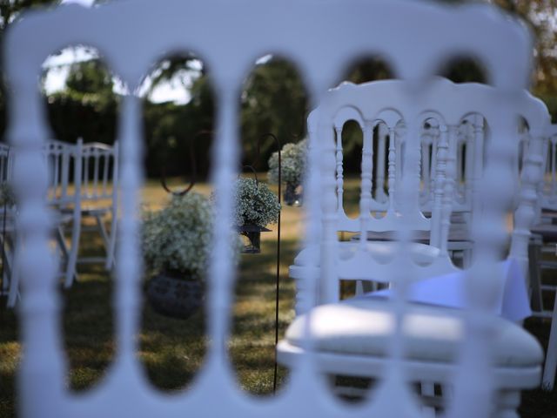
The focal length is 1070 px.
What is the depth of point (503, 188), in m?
1.753
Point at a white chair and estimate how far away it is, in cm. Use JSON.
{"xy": [419, 324], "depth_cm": 203.0}
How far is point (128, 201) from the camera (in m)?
1.829
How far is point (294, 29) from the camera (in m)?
1.781
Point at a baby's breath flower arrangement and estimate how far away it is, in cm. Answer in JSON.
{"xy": [178, 236], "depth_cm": 268.2}
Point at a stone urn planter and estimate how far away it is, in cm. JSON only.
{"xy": [175, 295], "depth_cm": 297.5}
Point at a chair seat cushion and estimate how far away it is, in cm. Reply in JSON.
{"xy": [416, 329], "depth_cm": 201.5}
